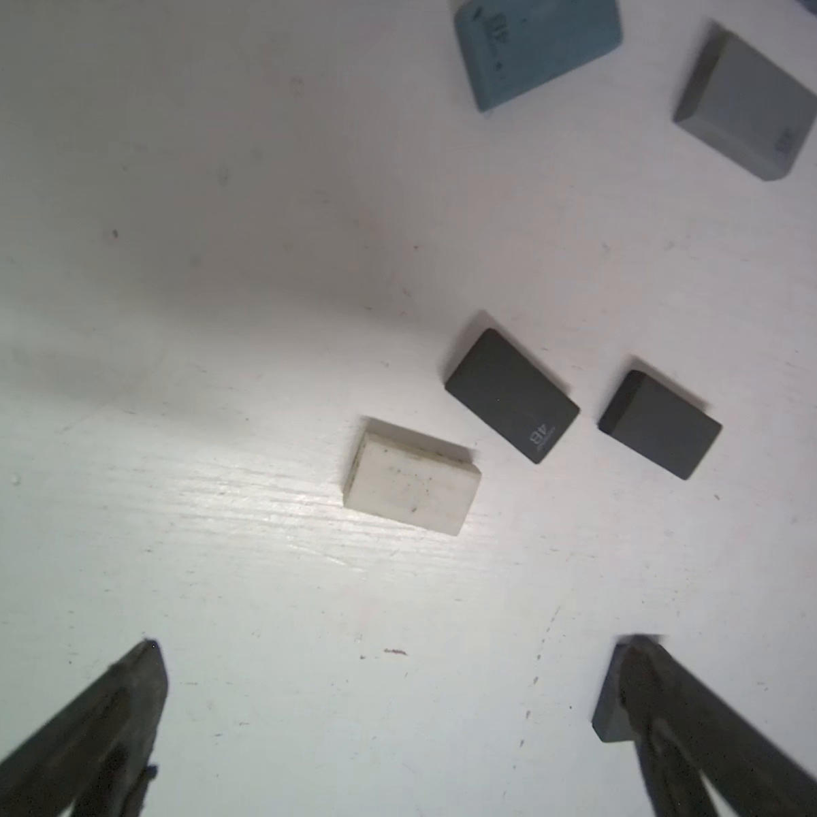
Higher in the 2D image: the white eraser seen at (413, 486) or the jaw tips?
the white eraser seen at (413, 486)
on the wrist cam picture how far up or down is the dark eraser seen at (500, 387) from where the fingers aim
0.022 m up
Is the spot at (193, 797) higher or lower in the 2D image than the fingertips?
lower
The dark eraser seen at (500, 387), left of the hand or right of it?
right
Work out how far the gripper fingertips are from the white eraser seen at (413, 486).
0.068 m
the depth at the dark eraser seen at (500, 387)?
0.158 m
